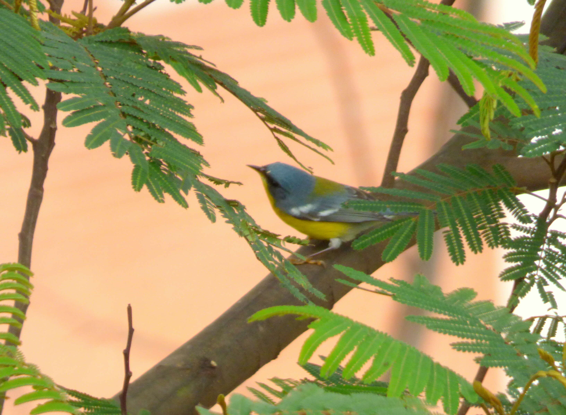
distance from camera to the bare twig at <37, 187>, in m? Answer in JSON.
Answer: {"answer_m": 0.428}
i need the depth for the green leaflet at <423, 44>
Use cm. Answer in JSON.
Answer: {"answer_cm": 34.7}
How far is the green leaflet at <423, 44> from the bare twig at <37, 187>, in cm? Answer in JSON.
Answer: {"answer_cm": 21.4}
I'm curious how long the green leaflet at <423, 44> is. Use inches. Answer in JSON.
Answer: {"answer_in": 1.3}
